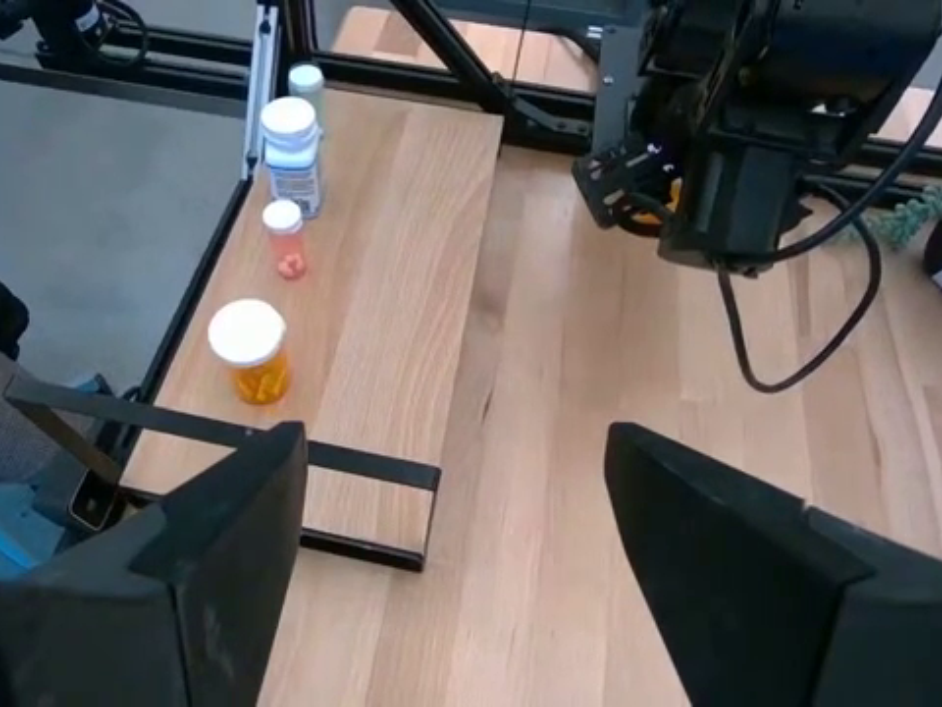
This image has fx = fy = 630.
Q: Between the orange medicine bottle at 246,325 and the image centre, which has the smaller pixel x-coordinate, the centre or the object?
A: The object.
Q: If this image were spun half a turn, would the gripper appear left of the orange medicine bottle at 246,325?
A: Yes.
